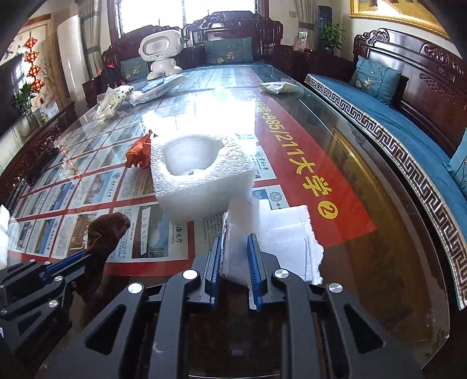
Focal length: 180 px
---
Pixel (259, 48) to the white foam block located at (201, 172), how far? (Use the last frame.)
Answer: about 211.7 centimetres
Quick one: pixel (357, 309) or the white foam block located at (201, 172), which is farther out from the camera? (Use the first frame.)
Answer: the white foam block located at (201, 172)
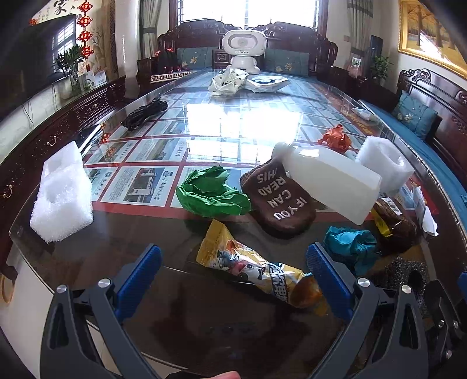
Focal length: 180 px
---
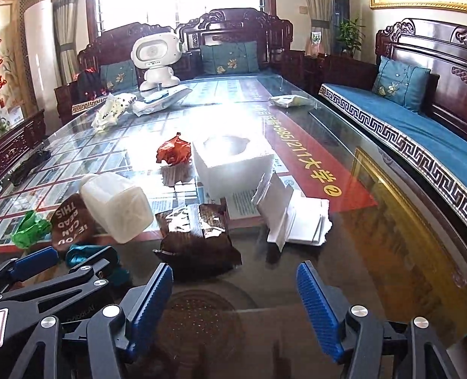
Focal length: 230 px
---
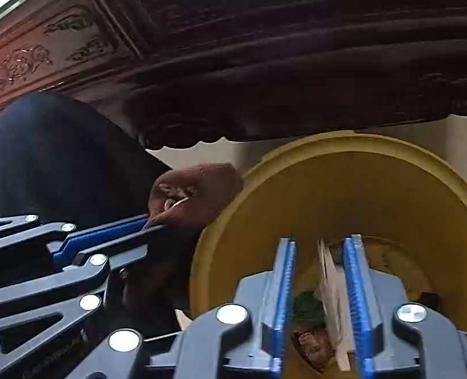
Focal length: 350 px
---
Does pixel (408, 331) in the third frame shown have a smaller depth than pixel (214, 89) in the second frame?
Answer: yep
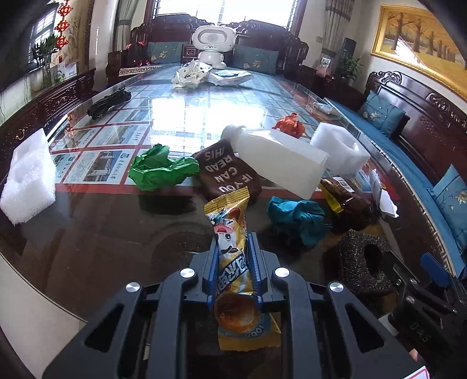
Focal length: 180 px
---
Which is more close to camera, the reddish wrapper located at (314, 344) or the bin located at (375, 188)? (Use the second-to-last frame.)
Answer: the bin
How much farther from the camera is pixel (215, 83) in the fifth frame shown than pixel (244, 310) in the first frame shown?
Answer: 38.4 centimetres
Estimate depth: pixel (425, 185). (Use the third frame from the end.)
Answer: about 59.6 centimetres
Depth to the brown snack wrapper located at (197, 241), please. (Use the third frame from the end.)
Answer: about 18.6 centimetres
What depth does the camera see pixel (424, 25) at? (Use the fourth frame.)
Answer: about 23.8 centimetres
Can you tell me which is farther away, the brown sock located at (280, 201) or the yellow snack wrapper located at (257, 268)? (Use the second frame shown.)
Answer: the brown sock
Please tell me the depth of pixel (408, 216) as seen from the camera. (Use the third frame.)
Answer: about 23.4 centimetres
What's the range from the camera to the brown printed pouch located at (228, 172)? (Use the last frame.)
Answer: about 20.1 centimetres
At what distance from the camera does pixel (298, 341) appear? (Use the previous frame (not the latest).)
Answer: about 49.4 centimetres
